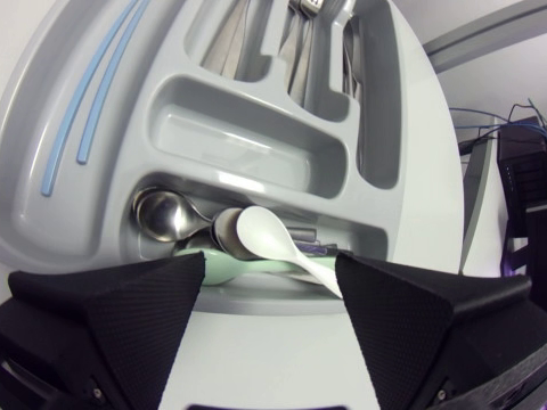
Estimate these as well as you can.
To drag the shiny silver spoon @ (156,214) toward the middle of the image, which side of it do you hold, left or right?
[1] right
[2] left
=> 1
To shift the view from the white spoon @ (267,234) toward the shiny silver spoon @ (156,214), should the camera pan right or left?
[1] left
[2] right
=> 1
